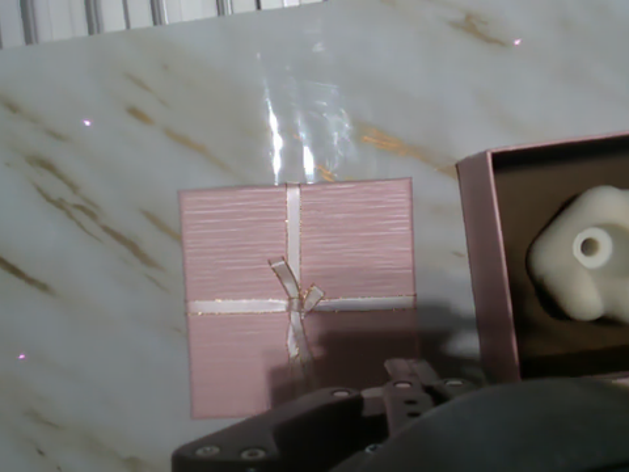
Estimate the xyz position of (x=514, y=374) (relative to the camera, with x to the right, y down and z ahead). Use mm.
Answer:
(114, 79, 341)

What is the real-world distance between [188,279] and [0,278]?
131 mm

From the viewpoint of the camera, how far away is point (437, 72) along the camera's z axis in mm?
406

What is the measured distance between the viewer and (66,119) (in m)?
0.408

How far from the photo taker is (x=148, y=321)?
413 mm

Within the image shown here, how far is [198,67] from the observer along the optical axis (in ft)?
1.333

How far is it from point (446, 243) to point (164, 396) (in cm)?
22.4

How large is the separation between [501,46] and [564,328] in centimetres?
19.7

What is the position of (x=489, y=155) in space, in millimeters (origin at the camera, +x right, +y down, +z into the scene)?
(98, -45, 336)

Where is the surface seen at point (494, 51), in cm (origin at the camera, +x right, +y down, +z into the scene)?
(12.2, -12.5, 40.5)

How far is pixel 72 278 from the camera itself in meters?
0.412

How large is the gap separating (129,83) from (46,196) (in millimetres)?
97

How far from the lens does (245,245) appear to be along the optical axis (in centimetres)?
41.1

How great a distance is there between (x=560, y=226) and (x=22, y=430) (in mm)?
391

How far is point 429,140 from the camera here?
40.8 cm

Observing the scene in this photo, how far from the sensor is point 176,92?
0.407 metres

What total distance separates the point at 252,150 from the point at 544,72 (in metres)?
0.205

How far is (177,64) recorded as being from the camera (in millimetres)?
406
